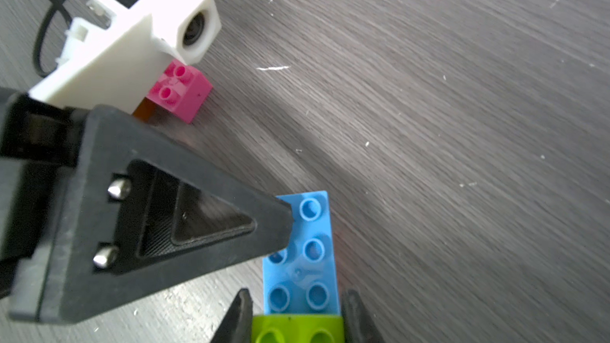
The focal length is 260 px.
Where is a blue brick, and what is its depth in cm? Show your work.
Pixel: (299, 279)
Opposite edges: (265, 257), (333, 252)
Apparent size = √((333 - 265)² + (257 - 252)²) = 68 px
True size ≈ 2.8 cm
Depth = focal length · true size / apparent size = 260 · 2.8 / 68 = 10.7 cm
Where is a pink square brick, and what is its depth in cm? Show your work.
Pixel: (180, 90)
Opposite edges: (167, 110), (194, 68)
Apparent size = √((194 - 167)² + (110 - 68)²) = 50 px
True size ≈ 3.0 cm
Depth = focal length · true size / apparent size = 260 · 3.0 / 50 = 15.6 cm
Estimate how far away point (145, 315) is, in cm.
15.3
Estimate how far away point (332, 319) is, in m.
0.08
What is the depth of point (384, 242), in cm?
14.2
